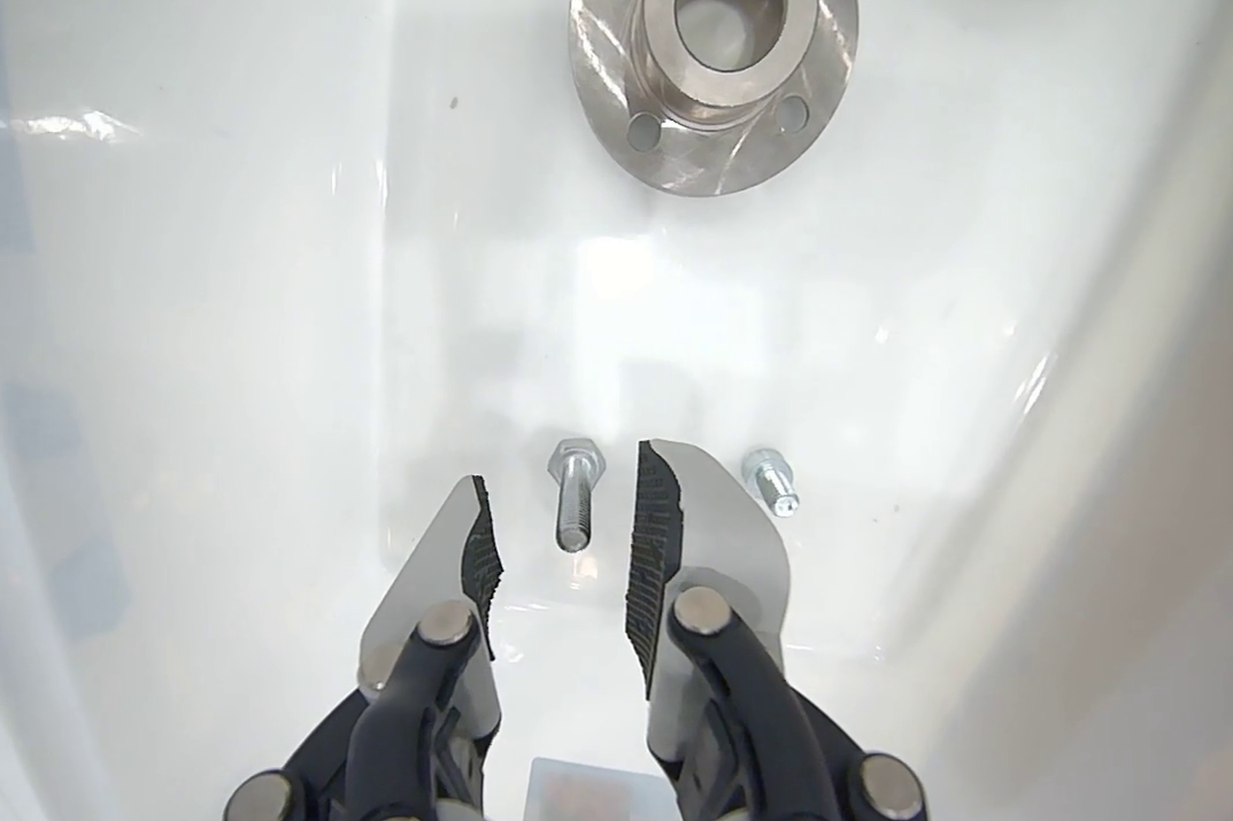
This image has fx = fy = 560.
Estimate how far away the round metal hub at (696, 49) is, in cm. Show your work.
Real size ≈ 5.6 cm
Edges: (570, 49), (854, 49)
Size in the image = 854 − 570 = 284 px
Distance from the camera = focal length × real size / size in the image = 560 × 5.6 / 284 = 11.0 cm
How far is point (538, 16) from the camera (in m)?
0.11
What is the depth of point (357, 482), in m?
0.16
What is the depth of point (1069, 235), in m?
0.12
